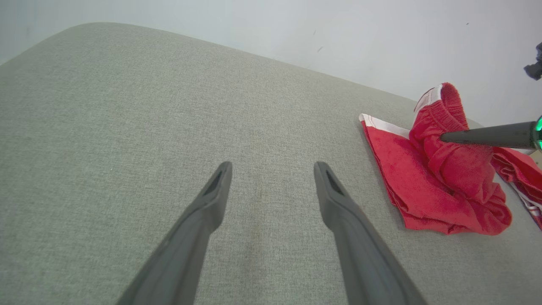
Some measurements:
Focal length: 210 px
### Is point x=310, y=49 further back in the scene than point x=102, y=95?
yes

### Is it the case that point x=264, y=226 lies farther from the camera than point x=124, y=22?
no

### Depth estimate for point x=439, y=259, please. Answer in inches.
7.8 inches

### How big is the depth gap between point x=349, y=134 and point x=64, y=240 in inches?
5.6 inches

